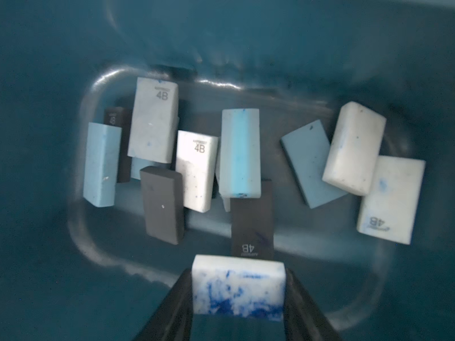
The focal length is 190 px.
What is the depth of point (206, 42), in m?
0.10
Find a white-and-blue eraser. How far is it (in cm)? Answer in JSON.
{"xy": [239, 287], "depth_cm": 8.3}
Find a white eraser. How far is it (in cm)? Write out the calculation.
Location: (357, 139)
Edges: (331, 142), (377, 154)
Span in pixels = sqrt((377 - 331)^2 + (154 - 142)^2) = 48 px
True span: about 2.8 cm
Distance from the camera = focal length * true span / span in pixels = 190 * 2.8 / 48 = 11.1 cm
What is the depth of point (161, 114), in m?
0.11
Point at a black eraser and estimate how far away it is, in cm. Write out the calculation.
Location: (159, 180)
Edges: (160, 168), (164, 241)
Span in pixels = sqrt((164 - 160)^2 + (241 - 168)^2) = 73 px
True span: about 4.5 cm
Distance from the camera = focal length * true span / span in pixels = 190 * 4.5 / 73 = 11.7 cm
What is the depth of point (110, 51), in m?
0.12
